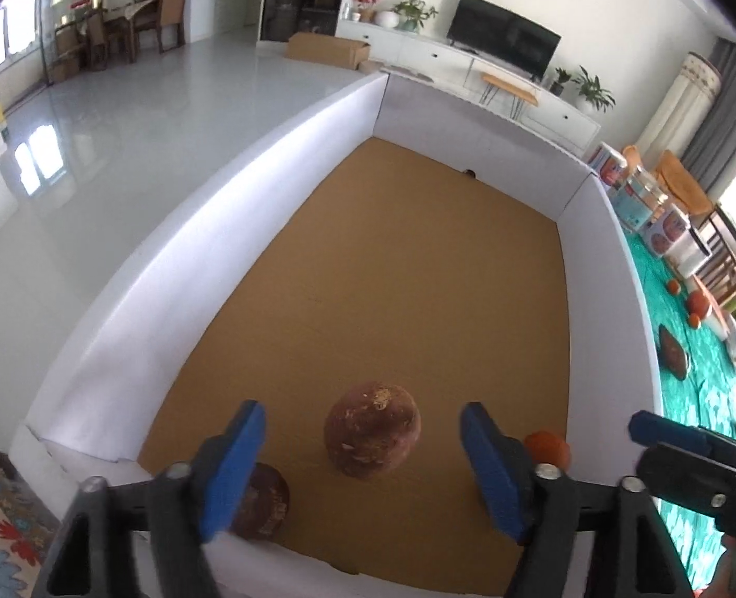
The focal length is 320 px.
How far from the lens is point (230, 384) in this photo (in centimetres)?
19.0

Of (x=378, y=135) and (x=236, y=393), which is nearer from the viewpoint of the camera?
(x=236, y=393)

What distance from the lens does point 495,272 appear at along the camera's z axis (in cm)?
30.0

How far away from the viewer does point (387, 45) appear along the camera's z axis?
6.783ft

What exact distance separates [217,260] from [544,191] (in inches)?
15.47

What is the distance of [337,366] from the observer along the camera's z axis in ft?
0.70

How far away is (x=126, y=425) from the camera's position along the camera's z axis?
0.440 feet

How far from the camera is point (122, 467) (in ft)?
0.41

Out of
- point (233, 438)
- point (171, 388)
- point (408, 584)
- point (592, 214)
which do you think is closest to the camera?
point (233, 438)

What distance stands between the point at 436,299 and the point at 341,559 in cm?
20.7

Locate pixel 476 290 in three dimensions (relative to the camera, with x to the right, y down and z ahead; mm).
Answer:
(98, -9, 280)

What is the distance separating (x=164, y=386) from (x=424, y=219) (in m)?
0.28

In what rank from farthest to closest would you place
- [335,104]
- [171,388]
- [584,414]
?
1. [335,104]
2. [584,414]
3. [171,388]

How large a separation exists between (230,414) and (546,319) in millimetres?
286

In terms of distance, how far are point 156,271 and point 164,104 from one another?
2.05 meters

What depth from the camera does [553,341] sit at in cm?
26.9

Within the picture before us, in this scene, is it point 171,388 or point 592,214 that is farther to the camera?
point 592,214

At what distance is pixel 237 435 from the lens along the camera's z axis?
0.304 feet

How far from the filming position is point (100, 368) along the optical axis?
0.358ft

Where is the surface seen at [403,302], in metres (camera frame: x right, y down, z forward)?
(0.028, 0.003, 0.256)

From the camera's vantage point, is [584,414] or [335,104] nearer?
[584,414]

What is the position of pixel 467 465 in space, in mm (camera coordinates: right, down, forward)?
(68, 112, 190)

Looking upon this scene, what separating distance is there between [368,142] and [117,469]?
1.389 ft
